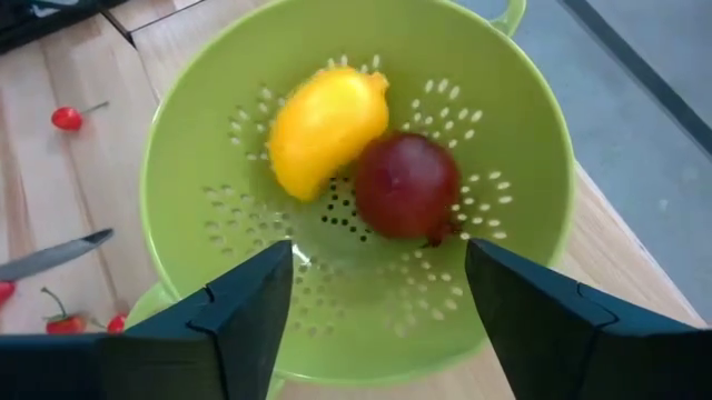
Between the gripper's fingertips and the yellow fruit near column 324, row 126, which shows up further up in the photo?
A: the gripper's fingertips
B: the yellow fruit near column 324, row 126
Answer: B
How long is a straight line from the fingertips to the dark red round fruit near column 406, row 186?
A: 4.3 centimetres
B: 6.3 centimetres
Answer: A
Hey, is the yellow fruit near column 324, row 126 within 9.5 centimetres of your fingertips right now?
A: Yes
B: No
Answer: A
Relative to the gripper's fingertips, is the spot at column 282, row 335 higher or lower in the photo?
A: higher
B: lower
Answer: B
